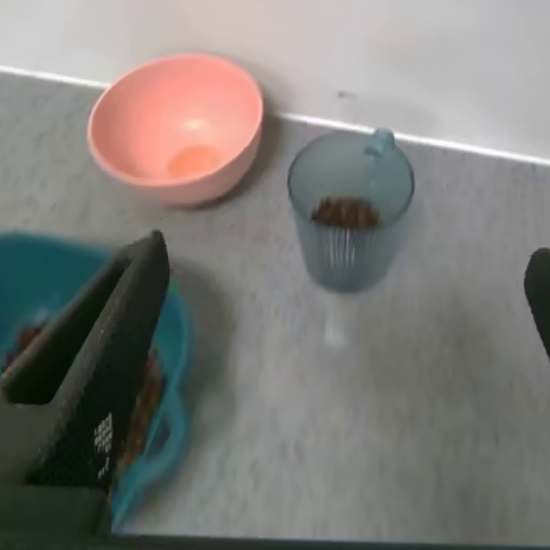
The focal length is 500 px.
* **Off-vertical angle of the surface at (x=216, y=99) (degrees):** 30
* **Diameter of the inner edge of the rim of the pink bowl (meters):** 0.139
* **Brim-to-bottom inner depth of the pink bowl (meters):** 0.068
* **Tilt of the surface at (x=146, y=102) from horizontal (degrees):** 63
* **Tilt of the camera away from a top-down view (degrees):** 29
